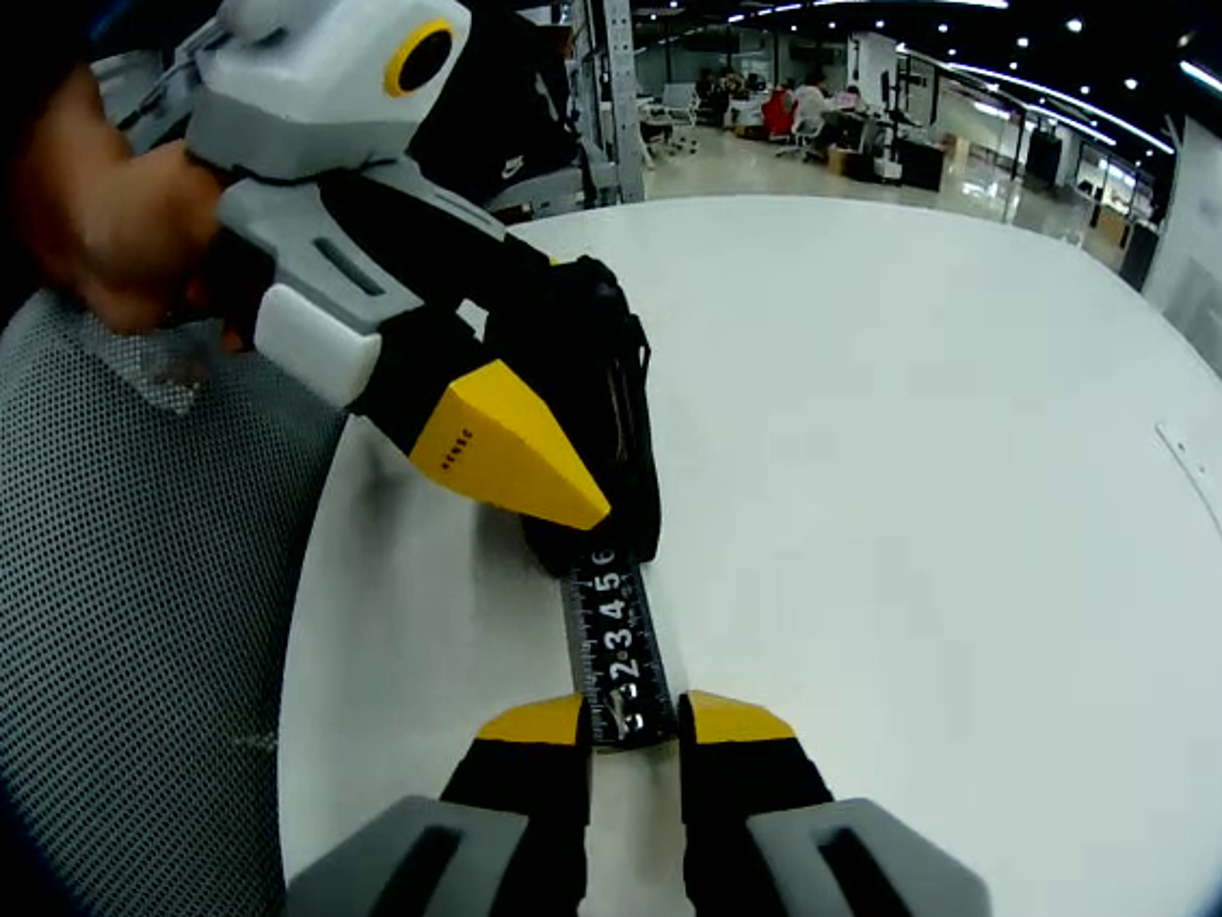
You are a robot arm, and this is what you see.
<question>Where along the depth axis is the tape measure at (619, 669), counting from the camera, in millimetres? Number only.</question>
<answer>121</answer>
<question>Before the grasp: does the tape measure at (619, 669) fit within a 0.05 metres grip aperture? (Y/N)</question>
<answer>Y</answer>
